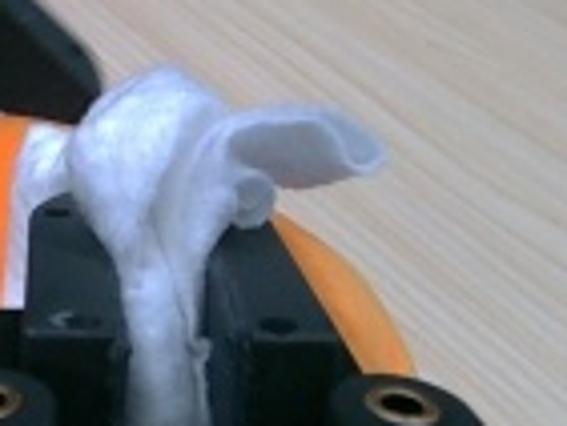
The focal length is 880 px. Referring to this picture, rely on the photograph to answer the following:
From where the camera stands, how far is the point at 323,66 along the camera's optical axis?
36.5 centimetres

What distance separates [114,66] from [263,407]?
0.904ft

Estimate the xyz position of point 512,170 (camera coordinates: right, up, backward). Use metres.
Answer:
(0.079, 0.015, -0.347)

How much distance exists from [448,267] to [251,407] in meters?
0.234

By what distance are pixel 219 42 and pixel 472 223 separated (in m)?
0.120

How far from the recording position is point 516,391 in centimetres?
27.6

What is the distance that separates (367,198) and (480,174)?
0.156 feet

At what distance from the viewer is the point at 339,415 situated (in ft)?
0.231

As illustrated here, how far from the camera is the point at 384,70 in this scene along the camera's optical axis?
372mm

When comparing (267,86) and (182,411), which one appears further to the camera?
(267,86)

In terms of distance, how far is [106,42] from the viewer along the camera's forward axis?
1.127 feet

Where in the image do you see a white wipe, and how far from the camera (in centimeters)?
(170,170), 9.0 centimeters

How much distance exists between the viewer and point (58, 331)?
7.2 centimetres

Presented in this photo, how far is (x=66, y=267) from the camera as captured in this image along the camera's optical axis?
0.270 ft

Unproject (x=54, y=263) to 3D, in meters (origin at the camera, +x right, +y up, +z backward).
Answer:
(-0.022, -0.005, -0.083)

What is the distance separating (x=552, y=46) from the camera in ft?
1.352

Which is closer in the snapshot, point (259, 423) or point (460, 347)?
point (259, 423)

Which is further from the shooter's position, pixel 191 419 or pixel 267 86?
pixel 267 86
